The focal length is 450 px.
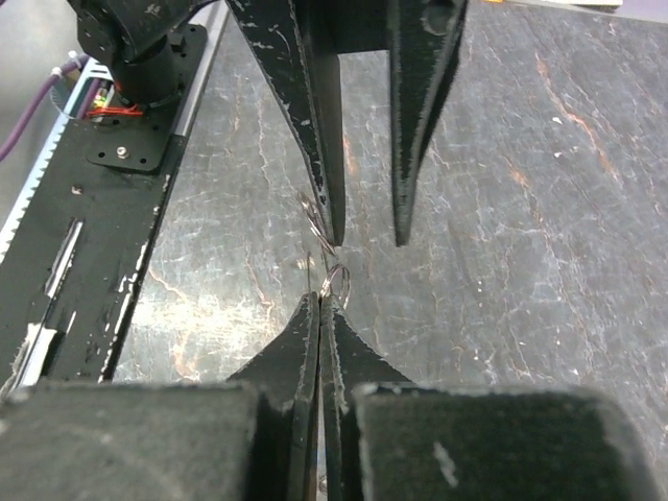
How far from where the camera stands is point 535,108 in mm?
498

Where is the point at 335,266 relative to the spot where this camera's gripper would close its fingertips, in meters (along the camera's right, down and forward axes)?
(0.006, -0.003, 0.241)

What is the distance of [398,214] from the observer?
6.23 inches

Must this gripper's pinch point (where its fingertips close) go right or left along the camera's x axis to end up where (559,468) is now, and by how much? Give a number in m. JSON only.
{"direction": "right", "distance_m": 0.020}

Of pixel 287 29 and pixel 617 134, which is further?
pixel 617 134

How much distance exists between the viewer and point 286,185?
43.1 centimetres

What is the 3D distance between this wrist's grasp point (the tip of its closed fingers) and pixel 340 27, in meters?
0.10

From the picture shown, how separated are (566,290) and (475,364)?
114 millimetres

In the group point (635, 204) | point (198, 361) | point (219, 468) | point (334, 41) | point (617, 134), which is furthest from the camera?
point (617, 134)

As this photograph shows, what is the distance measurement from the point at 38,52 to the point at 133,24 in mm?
215

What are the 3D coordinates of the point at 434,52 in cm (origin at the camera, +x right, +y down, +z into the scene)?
(2.8, -5.4, 12.4)

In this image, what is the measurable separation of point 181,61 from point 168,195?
162 millimetres

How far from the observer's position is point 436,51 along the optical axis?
0.12 meters

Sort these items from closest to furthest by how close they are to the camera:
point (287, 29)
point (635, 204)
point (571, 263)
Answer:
point (287, 29), point (571, 263), point (635, 204)

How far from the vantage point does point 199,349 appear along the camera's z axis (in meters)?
0.36

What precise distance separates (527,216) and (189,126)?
34.5 cm

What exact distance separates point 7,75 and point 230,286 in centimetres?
33.9

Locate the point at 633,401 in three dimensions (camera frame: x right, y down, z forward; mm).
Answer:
(244, 123, 369)

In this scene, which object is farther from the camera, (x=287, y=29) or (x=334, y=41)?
(x=334, y=41)

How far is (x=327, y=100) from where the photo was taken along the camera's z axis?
0.501 feet

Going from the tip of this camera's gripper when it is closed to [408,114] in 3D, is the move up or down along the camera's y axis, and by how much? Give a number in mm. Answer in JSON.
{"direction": "up", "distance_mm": 58}

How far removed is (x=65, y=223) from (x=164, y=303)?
0.391 ft

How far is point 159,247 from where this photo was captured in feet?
1.29

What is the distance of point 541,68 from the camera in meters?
0.52

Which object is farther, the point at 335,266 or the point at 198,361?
the point at 335,266

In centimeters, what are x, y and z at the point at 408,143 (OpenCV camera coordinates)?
(2.3, -3.3, 14.1)

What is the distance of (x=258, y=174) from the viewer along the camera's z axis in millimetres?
434
